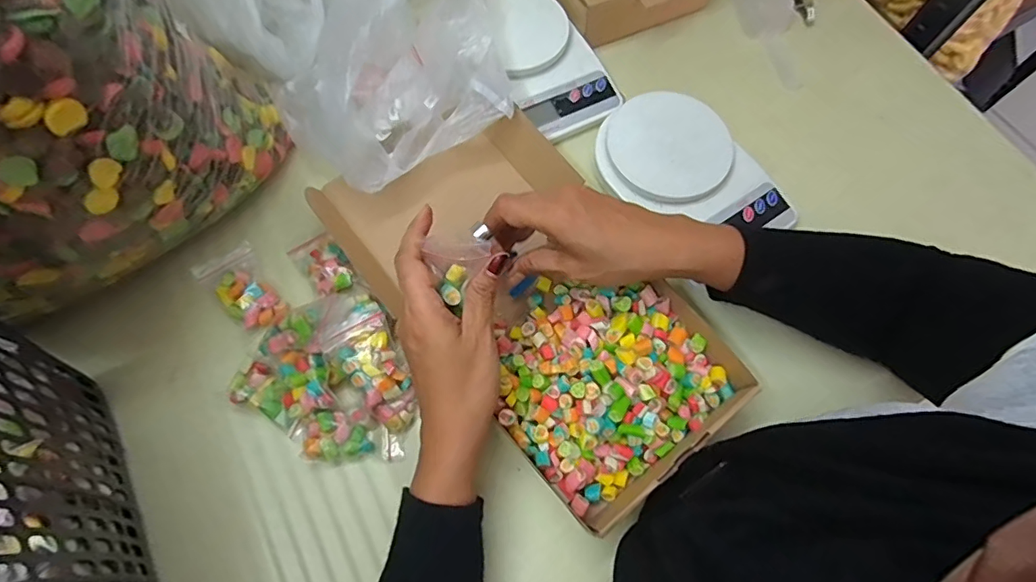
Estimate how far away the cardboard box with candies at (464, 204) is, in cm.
43.3
